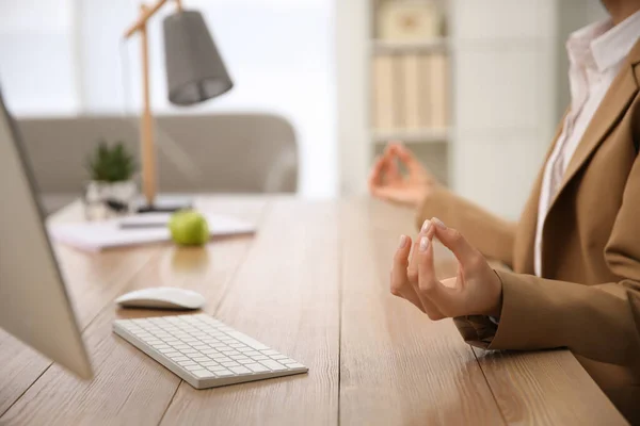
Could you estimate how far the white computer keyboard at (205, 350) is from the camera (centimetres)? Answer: About 146.8 cm
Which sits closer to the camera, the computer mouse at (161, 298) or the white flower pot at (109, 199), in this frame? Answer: The computer mouse
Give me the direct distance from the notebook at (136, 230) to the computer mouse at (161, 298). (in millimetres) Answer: About 591 mm
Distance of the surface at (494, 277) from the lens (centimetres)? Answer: About 142.7 cm
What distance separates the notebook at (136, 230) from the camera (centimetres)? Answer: About 223.0 cm
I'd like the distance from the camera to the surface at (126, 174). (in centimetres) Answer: About 238.5 cm
